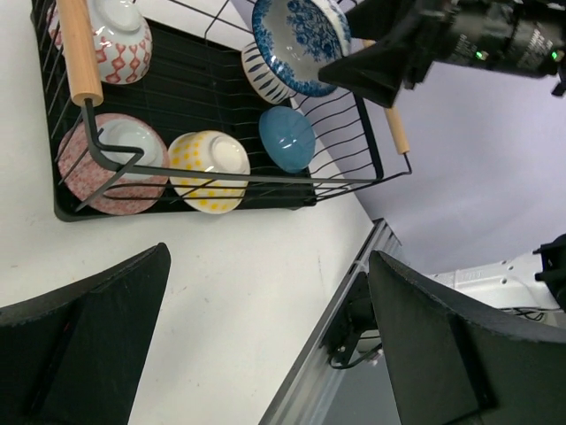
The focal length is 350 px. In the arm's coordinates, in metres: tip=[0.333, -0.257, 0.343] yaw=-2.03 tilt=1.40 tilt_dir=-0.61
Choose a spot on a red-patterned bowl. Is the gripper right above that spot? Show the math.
Red-patterned bowl: at (125, 130)
Spot straight below the gripper: (80, 331)
Error right in the image ≈ -0.031 m, after correcting for the viewing angle (in raw pixels, the point is right of the landing spot)
Error up in the image ≈ 0.183 m
Image right, in the arm's axes = (cos(yaw), sin(yaw)) = (cos(-2.03), sin(-2.03)) = (-0.443, -0.896)
Image up, in the arm's axes = (-sin(yaw), cos(yaw)) = (0.896, -0.443)
Move = error right × image right + error up × image up = -0.031 × (-0.443, -0.896) + 0.183 × (0.896, -0.443) = (0.178, -0.053) m
Goal = tip + move = (0.333, -0.257) + (0.178, -0.053) = (0.511, -0.310) m
Distance to move = √(0.178² + (-0.053)²) = 0.186 m
Lined up (within 0.02 m)? 0.186 ≥ 0.02, so no
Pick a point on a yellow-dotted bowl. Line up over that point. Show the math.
Yellow-dotted bowl: at (205, 150)
Spot straight below the gripper: (80, 331)
Error right in the image ≈ 0.065 m
Error up in the image ≈ 0.209 m
Image right, in the arm's axes = (cos(yaw), sin(yaw)) = (cos(-2.03), sin(-2.03)) = (-0.443, -0.896)
Image up, in the arm's axes = (-sin(yaw), cos(yaw)) = (0.896, -0.443)
Move = error right × image right + error up × image up = 0.065 × (-0.443, -0.896) + 0.209 × (0.896, -0.443) = (0.158, -0.151) m
Goal = tip + move = (0.333, -0.257) + (0.158, -0.151) = (0.491, -0.408) m
Distance to move = √(0.158² + (-0.151)²) = 0.219 m
Lined up before the move (within 0.02 m)? 0.219 ≥ 0.02, so no
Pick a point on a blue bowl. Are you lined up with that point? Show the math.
Blue bowl: at (287, 136)
Spot straight below the gripper: (80, 331)
Error right in the image ≈ 0.201 m
Error up in the image ≈ 0.307 m
Image right, in the arm's axes = (cos(yaw), sin(yaw)) = (cos(-2.03), sin(-2.03)) = (-0.443, -0.896)
Image up, in the arm's axes = (-sin(yaw), cos(yaw)) = (0.896, -0.443)
Move = error right × image right + error up × image up = 0.201 × (-0.443, -0.896) + 0.307 × (0.896, -0.443) = (0.186, -0.316) m
Goal = tip + move = (0.333, -0.257) + (0.186, -0.316) = (0.519, -0.573) m
Distance to move = √(0.186² + (-0.316)²) = 0.367 m
Lined up (within 0.02 m)? 0.367 ≥ 0.02, so no
